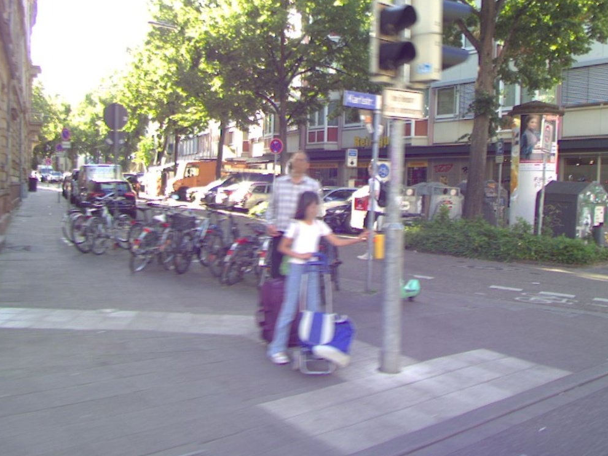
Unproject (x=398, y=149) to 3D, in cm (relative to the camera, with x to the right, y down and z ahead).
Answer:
(472, -383, 3085)

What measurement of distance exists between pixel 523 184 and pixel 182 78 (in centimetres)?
1964

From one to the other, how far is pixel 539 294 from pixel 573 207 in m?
7.98

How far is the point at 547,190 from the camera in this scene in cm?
1659

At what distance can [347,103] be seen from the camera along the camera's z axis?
35489mm

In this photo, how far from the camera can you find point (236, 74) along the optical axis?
24.9 meters

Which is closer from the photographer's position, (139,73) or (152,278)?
(152,278)

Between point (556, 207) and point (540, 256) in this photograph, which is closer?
point (540, 256)

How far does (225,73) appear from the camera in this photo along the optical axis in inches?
977

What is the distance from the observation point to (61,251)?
11.7 meters

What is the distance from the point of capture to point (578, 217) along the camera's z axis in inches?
626

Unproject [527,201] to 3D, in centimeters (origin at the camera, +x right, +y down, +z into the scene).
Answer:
(685, -78, 1899)

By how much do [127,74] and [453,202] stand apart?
101 ft

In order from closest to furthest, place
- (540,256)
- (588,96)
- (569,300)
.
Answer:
(569,300), (540,256), (588,96)

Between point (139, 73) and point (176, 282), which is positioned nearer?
point (176, 282)

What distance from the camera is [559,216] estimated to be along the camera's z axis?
53.4ft

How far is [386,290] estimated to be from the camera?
736cm

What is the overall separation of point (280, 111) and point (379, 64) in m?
21.2

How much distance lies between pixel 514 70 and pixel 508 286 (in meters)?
9.94

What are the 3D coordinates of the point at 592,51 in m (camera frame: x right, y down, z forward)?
(11.41, -6.73, 24.32)

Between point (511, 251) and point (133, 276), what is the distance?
8.62m

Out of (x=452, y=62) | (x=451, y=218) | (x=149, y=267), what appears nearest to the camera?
(x=452, y=62)

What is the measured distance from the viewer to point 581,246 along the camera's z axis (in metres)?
14.1
